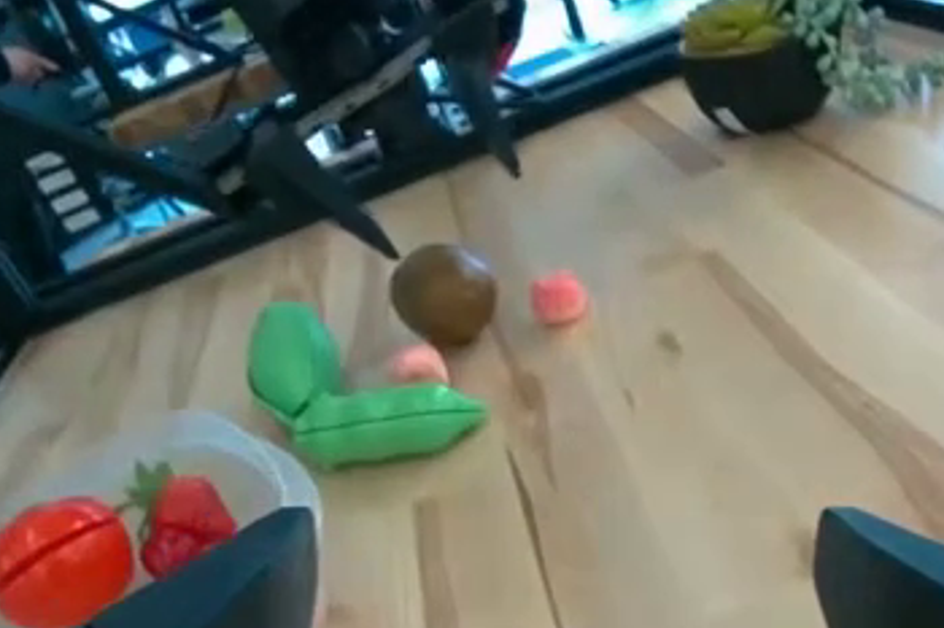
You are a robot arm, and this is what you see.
Operator: What's the spacing between the jaw tips and the green elongated toy vegetable located at (408, 421)?
Robot: The distance separating the green elongated toy vegetable located at (408, 421) from the fingertips is 27cm.
Operator: What's the spacing between the jaw tips and the strawberry?
Robot: The distance separating the strawberry from the fingertips is 30cm.
Operator: What's the spacing between the jaw tips and the pink ball located at (556, 289)?
Robot: The distance separating the pink ball located at (556, 289) from the fingertips is 33cm.
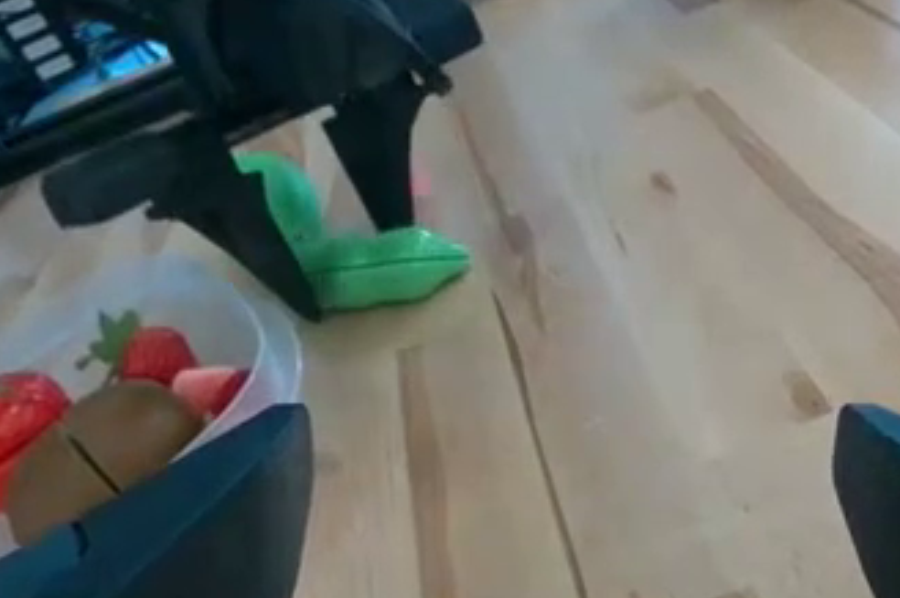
Operator: What's the spacing between the jaw tips and the strawberry located at (149, 352)?
Robot: The distance separating the strawberry located at (149, 352) from the fingertips is 29cm.
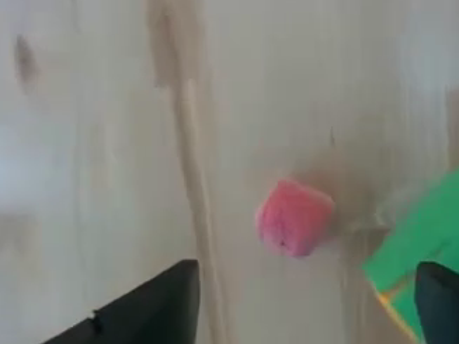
Operator: What's the spacing between the jaw tips and the pink ball?
Robot: The distance separating the pink ball from the fingertips is 7cm.
